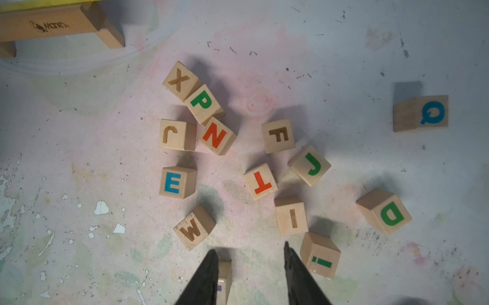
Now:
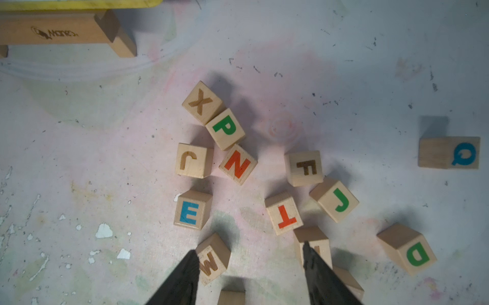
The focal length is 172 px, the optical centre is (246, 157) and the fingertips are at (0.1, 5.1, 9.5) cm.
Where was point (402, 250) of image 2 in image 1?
[376, 210]
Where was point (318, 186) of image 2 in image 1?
[294, 156]
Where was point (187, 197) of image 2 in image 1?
[170, 168]
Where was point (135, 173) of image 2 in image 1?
[127, 153]
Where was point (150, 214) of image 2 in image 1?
[141, 190]
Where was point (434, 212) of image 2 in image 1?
[412, 176]
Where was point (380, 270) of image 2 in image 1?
[361, 236]
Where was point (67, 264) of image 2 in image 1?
[70, 239]
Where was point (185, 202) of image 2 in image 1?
[168, 173]
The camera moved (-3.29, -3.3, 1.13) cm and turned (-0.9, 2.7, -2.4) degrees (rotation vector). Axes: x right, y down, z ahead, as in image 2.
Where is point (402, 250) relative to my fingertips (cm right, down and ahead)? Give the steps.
Same point in image 1: (376, 210)
Lens distortion: small
Without the rotation = (376, 210) rotated by (0.9, -2.7, 2.4) degrees = (361, 210)
Shift in x = 361 - 402 = -41 px
Pixels from centre = 361 - 246 = 115 px
Depth = (focal length * move right - pixels from centre * move ahead) / shift = (172 * (-3.29) - 115 * 1.13) / (-41) = (-565.88 - 129.95) / (-41) = -695.83 / (-41) = 17.0 cm
Right of the camera ≈ 15.4 cm
Down from the camera ≈ 8.6 cm
From the fingertips = (right, down, depth) - fingertips = (15.4, 8.6, 17.0) - (0.1, 5.1, 9.5) = (15.3, 3.5, 7.5) cm
Would closing now pinch that exact spot? no
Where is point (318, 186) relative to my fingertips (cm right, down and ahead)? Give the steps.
Same point in image 1: (294, 156)
Lens distortion: small
Without the rotation = (294, 156) rotated by (0.9, -2.7, 2.4) degrees = (285, 155)
Shift in x = 285 - 318 = -33 px
Pixels from centre = 285 - 246 = 39 px
Depth = (focal length * move right - pixels from centre * move ahead) / shift = (172 * (-3.29) - 39 * 1.13) / (-33) = (-565.88 - 44.07) / (-33) = -609.95 / (-33) = 18.5 cm
Right of the camera ≈ 7.7 cm
Down from the camera ≈ 2.9 cm
From the fingertips = (right, down, depth) - fingertips = (7.7, 2.9, 18.5) - (0.1, 5.1, 9.5) = (7.6, -2.2, 9.0) cm
Would closing now pinch that exact spot? no
